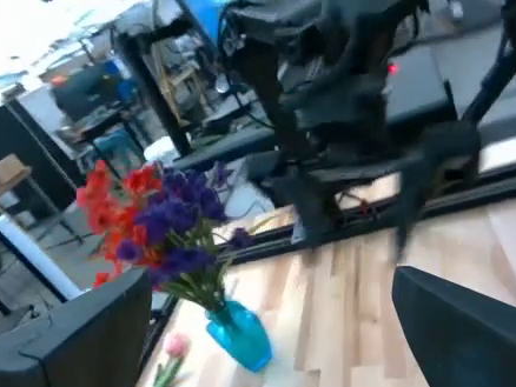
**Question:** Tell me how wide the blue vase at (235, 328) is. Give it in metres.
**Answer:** Around 0.067 metres

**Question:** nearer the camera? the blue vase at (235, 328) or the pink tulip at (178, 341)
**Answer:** The blue vase

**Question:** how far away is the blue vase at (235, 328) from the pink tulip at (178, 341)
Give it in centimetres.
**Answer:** Around 19.8 centimetres

